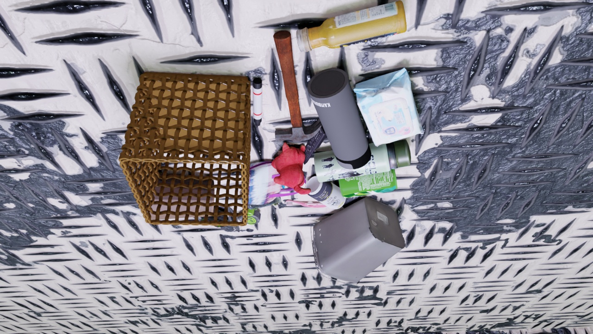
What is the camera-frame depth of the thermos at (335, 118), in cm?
91.4
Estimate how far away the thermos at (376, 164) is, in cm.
105.2
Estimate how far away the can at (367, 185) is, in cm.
111.3
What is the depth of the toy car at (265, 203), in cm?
124.5
